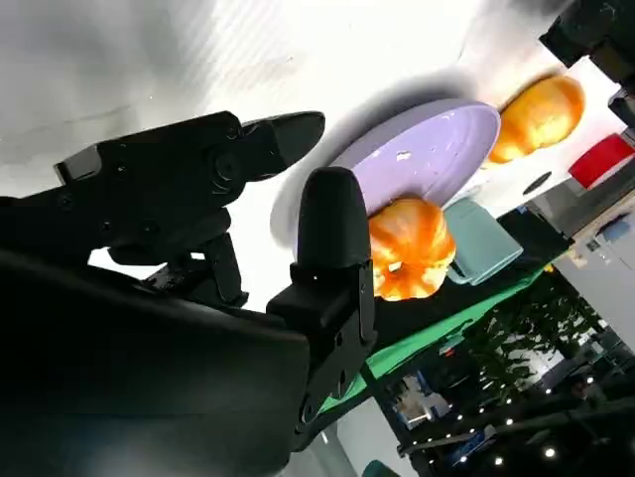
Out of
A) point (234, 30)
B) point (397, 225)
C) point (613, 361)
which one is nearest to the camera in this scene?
point (234, 30)

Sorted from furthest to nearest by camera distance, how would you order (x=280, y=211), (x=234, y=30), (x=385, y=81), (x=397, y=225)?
(x=397, y=225)
(x=280, y=211)
(x=385, y=81)
(x=234, y=30)

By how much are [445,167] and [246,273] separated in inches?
8.23

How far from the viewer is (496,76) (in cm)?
29.3

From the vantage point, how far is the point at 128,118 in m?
0.16

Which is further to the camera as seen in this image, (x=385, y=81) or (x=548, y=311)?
(x=548, y=311)

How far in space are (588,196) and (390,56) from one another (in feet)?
6.54

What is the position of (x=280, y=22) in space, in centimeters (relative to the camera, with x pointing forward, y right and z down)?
(15.9, -1.6, -9.1)

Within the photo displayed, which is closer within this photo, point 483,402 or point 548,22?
point 548,22

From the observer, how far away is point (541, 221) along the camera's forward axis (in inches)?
44.49

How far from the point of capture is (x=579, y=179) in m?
0.70

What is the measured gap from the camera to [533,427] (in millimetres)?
3878

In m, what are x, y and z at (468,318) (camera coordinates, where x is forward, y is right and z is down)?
(1.083, 0.421, 0.213)

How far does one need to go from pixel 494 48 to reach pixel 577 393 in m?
4.58

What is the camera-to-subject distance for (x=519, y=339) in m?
3.93

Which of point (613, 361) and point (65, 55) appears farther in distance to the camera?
point (613, 361)

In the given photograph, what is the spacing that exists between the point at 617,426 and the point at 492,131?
14.782 ft

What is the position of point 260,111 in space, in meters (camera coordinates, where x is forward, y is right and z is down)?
(0.195, -0.029, -0.066)

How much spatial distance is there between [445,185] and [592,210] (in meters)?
1.82

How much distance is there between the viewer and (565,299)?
3.74 m

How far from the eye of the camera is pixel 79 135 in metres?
0.15

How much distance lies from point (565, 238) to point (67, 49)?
4.216ft

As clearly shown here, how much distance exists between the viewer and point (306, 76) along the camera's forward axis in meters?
0.19
